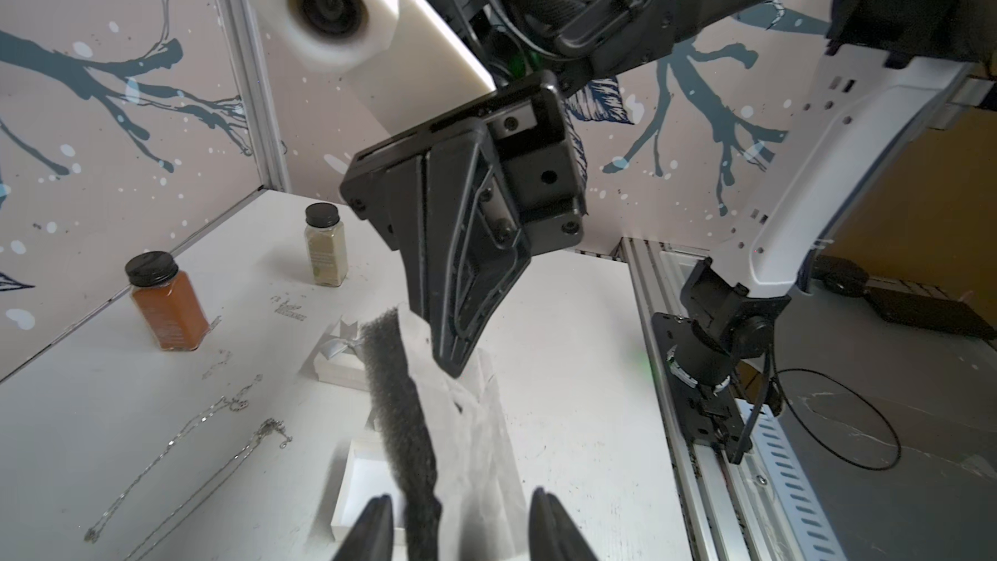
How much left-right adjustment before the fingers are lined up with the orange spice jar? Left: 31.0 cm
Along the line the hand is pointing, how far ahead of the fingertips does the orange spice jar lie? 28.9 cm
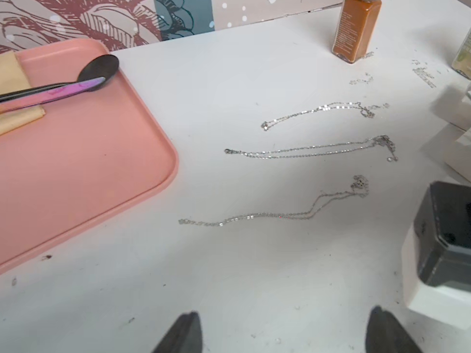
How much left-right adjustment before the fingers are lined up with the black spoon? Left: 21.5 cm
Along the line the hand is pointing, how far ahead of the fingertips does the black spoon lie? 32.3 cm
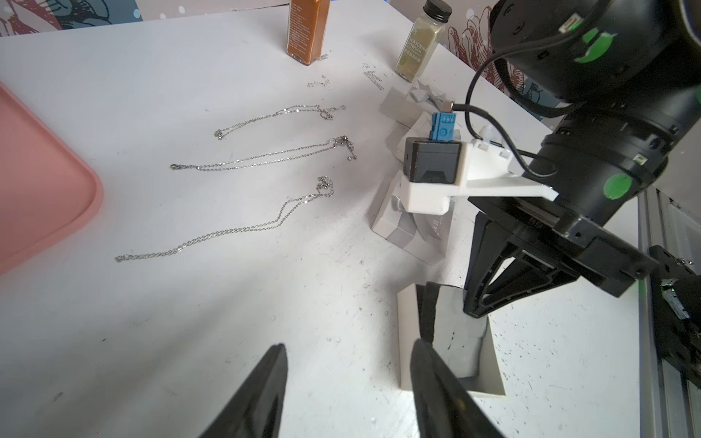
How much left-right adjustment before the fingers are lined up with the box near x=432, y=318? Right: 6.7 cm
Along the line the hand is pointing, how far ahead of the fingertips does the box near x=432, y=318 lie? 7.8 cm
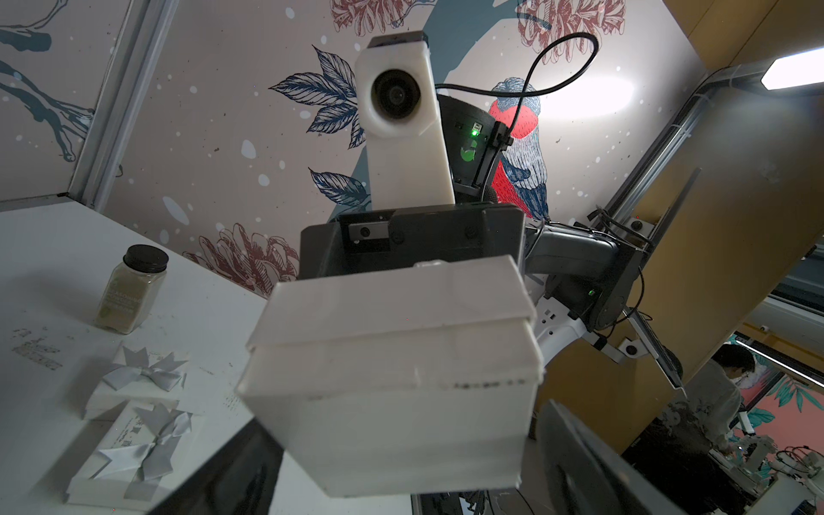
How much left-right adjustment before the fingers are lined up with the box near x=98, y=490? Left: 26.0 cm
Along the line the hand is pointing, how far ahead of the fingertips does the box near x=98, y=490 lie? 6.9 cm
